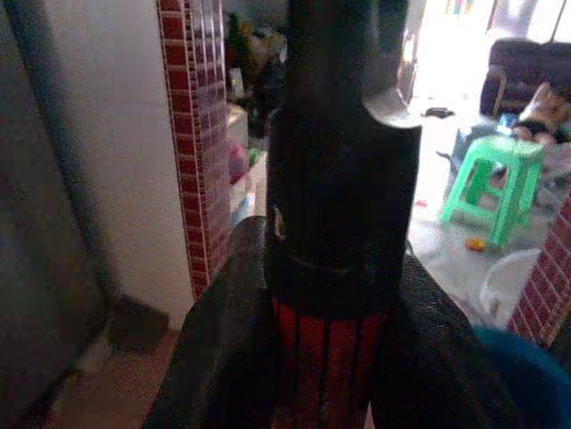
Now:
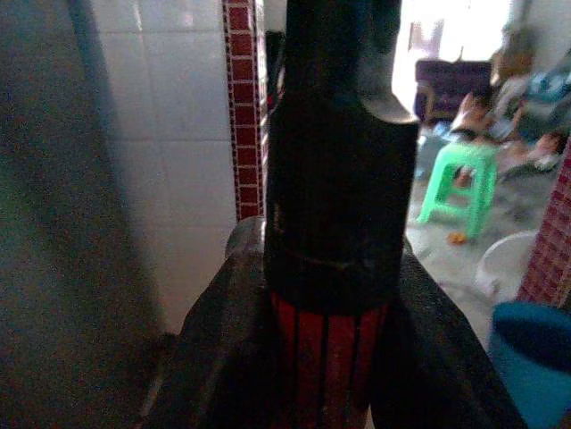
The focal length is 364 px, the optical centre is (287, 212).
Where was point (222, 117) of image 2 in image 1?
[157, 80]
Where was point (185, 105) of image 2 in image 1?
[120, 64]
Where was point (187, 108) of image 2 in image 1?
[123, 67]
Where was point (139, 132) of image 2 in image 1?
[82, 89]
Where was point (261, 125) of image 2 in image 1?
[200, 93]
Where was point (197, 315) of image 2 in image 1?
on the gripper
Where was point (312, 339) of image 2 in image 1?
on the gripper
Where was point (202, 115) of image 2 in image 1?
[137, 76]
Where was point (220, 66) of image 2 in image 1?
[150, 21]
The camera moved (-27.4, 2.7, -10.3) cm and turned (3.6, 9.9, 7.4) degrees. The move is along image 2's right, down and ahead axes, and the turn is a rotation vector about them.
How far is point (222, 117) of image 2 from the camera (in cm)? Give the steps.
Same point in image 1: (157, 80)
Lens distortion: small
Without the rotation = (157, 80) rotated by (-3.6, -9.9, -7.4) degrees = (68, 118)
Shift in x = 68 − 222 = -154 px
Pixels from centre = 68 − 287 = -219 px
Depth = (focal length × move right − pixels from centre × move ahead) ÷ shift = (364 × (-27.4) − (-219) × (-10.3)) ÷ (-154) = (-9973.6 − 2255.7) ÷ (-154) = -12229.3 ÷ (-154) = 79.4 cm
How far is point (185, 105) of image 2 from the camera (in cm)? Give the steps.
Same point in image 1: (120, 64)
Lens distortion: small
Without the rotation = (120, 64) rotated by (-3.6, -9.9, -7.4) degrees = (23, 105)
Shift in x = 23 − 185 = -162 px
Pixels from centre = 23 − 287 = -264 px
Depth = (focal length × move right − pixels from centre × move ahead) ÷ shift = (364 × (-27.4) − (-264) × (-10.3)) ÷ (-162) = (-9973.6 − 2719.2) ÷ (-162) = -12692.8 ÷ (-162) = 78.4 cm
